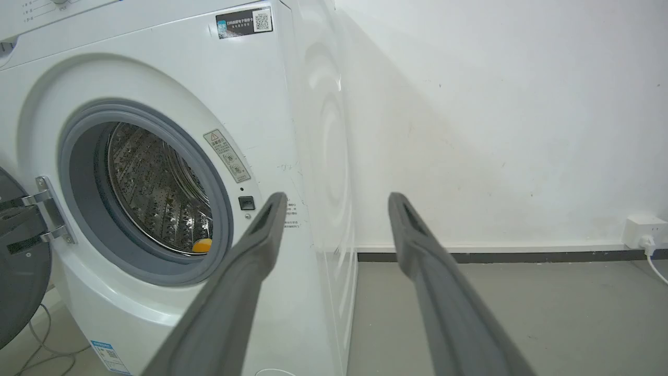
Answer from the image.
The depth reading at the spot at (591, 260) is 808 mm.
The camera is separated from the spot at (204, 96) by 319 mm.
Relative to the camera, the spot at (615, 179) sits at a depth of 730 mm.
